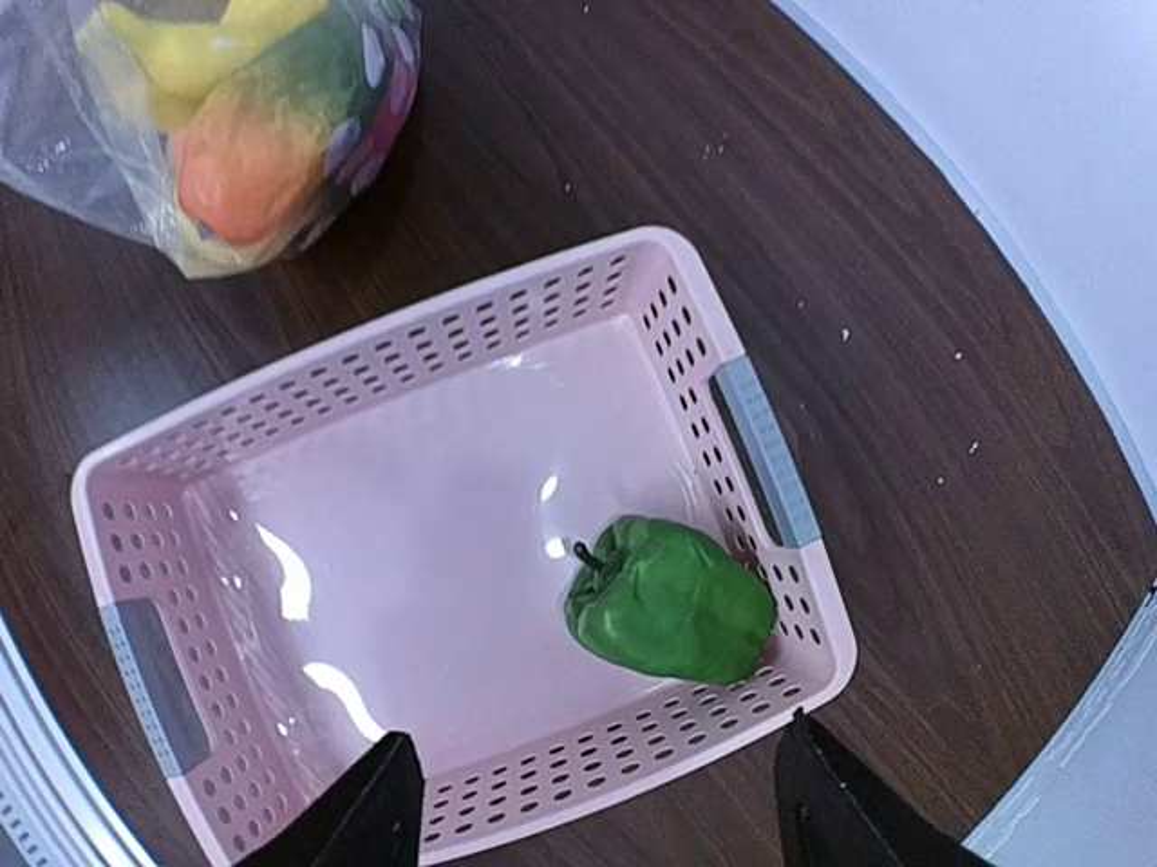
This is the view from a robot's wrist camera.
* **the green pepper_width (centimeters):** 6
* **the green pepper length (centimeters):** 9
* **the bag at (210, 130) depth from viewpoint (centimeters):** 18
